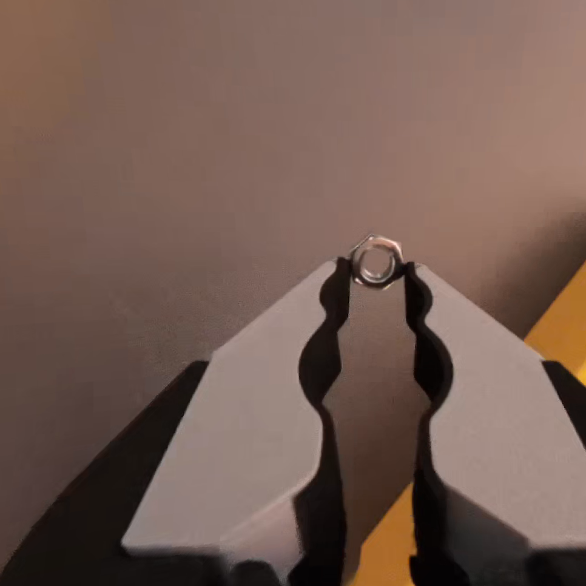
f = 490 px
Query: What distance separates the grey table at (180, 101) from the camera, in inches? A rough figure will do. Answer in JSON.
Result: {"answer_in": 11}
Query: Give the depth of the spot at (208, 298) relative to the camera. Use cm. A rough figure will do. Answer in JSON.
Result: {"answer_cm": 29}
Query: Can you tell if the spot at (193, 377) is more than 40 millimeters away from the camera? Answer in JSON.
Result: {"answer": true}
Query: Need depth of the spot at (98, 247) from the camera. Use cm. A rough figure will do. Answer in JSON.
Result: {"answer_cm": 29}
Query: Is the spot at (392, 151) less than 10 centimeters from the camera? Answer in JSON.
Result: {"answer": false}
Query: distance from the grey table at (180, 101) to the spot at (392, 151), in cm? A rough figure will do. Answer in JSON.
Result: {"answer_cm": 12}
